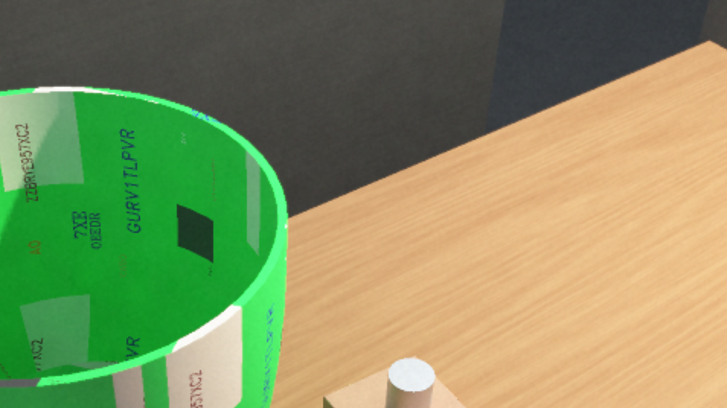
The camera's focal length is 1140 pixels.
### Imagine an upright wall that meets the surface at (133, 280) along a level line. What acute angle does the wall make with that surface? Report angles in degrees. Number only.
11

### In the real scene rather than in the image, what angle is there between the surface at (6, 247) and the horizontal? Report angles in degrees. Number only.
84

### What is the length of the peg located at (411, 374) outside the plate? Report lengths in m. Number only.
0.038

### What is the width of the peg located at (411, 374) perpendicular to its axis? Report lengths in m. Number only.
0.025

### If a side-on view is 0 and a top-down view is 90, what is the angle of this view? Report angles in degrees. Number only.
37

